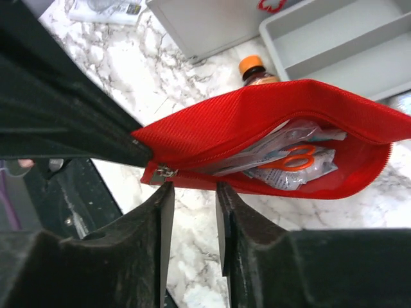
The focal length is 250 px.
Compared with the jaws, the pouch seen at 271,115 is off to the right.
